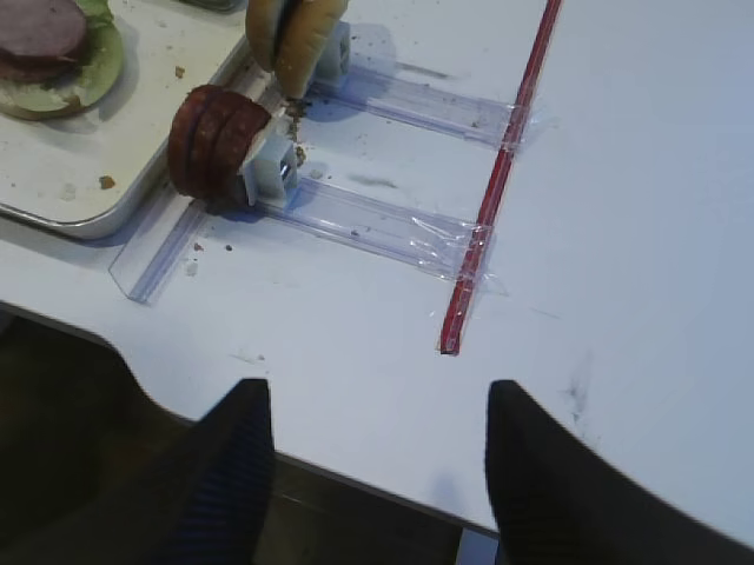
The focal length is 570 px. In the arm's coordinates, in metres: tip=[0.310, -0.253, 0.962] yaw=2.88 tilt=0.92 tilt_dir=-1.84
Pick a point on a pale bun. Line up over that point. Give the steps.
Pale bun: at (315, 18)
Where the gripper would land: (373, 527)
Error right in the image ≈ -0.036 m
Error up in the image ≈ 0.254 m
Image right, in the arm's axes = (cos(yaw), sin(yaw)) = (cos(2.88), sin(2.88)) = (-0.966, 0.259)
Image up, in the arm's axes = (-sin(yaw), cos(yaw)) = (-0.259, -0.966)
Move = error right · image right + error up · image up = -0.036 · (-0.966, 0.259) + 0.254 · (-0.259, -0.966) = (-0.031, -0.255) m
New position = tip + move = (0.310, -0.253) + (-0.031, -0.255) = (0.279, -0.508) m
Length of the move = √((-0.031)² + (-0.255)²) = 0.257 m
Lined up already (within 0.02 m)? 0.257 ≥ 0.02, so no
